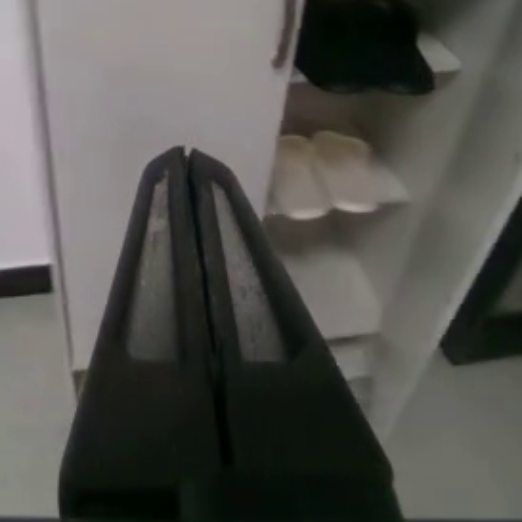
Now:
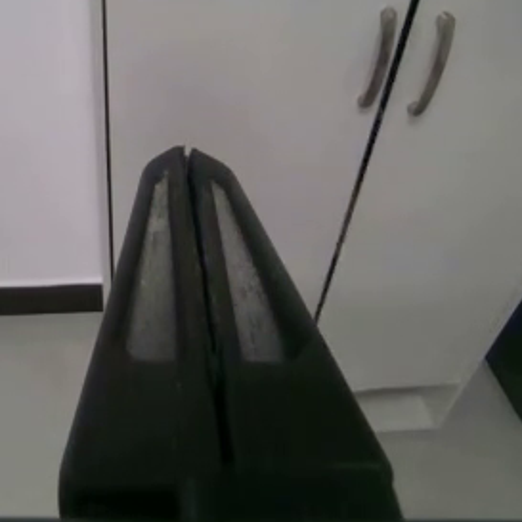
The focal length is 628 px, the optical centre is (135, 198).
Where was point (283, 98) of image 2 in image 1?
[203, 62]
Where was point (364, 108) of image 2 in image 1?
[277, 68]
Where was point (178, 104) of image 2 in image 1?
[107, 71]
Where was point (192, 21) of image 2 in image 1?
out of view
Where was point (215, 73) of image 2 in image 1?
[138, 41]
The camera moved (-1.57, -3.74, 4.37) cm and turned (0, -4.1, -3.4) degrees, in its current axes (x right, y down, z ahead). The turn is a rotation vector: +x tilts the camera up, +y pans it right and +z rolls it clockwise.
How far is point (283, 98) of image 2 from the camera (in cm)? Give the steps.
Same point in image 1: (203, 62)
Lens distortion: small
Without the rotation = (203, 62) rotated by (0, 4.1, 3.4) degrees = (257, 66)
Disparity in y = 66 - 98 = -32 px
Pixels from centre = 66 - 198 = -132 px
Depth = (focal length * move down - pixels from centre * move ahead) / disparity = (628 * (-3.74) - (-132) * 4.37) / (-32) = (-2348.72 - (-576.84)) / (-32) = -1771.88 / (-32) = 55.4 cm
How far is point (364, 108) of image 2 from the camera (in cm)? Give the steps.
Same point in image 1: (277, 68)
Lens distortion: small
Without the rotation = (277, 68) rotated by (0, 4.1, 3.4) degrees = (333, 76)
Disparity in y = 76 - 108 = -32 px
Pixels from centre = 76 - 198 = -122 px
Depth = (focal length * move down - pixels from centre * move ahead) / disparity = (628 * (-3.74) - (-122) * 4.37) / (-32) = (-2348.72 - (-533.14)) / (-32) = -1815.58 / (-32) = 56.7 cm
